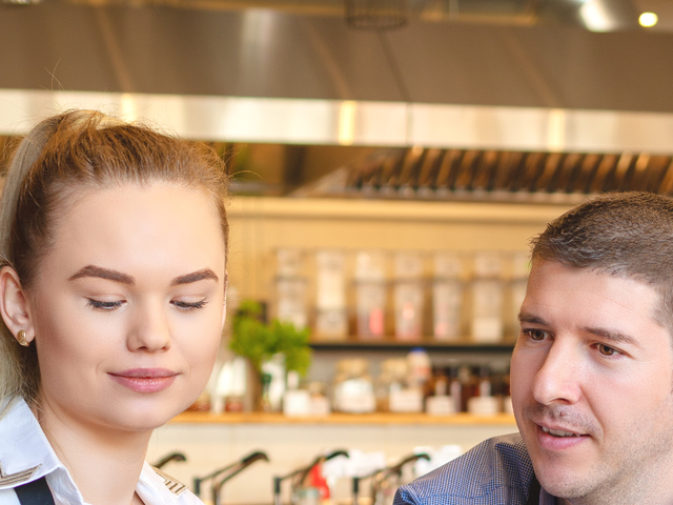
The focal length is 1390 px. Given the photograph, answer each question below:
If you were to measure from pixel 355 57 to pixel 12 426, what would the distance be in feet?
12.7

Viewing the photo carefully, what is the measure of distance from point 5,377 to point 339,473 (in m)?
2.34

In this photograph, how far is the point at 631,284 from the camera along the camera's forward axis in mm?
1548

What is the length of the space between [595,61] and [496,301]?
1.63 m

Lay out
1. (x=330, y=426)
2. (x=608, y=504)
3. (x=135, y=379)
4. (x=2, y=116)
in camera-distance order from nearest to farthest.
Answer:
(x=135, y=379) < (x=608, y=504) < (x=2, y=116) < (x=330, y=426)

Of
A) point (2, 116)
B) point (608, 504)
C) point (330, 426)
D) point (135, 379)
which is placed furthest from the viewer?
point (330, 426)

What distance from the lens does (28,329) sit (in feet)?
4.64

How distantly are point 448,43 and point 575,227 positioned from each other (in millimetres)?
3796

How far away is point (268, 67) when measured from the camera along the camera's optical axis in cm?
501

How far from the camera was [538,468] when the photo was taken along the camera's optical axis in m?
1.56

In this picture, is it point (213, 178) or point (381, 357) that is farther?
point (381, 357)

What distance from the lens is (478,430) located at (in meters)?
6.10

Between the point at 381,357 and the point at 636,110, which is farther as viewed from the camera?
the point at 381,357

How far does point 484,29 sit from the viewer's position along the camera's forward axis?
5376 millimetres

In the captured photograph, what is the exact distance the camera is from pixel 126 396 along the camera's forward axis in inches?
52.1

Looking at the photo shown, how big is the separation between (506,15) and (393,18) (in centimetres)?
191

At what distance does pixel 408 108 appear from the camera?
195 inches

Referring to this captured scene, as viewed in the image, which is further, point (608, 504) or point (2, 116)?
point (2, 116)

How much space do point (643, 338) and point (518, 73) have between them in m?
3.76

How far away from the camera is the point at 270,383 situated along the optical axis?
6122 mm

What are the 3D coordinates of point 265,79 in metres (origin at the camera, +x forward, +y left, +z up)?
(4.97, 0.25, 0.61)

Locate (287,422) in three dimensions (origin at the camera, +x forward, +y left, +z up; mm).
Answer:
(6012, 211, -739)

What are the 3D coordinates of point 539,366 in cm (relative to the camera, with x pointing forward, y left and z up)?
(156, -23, -13)
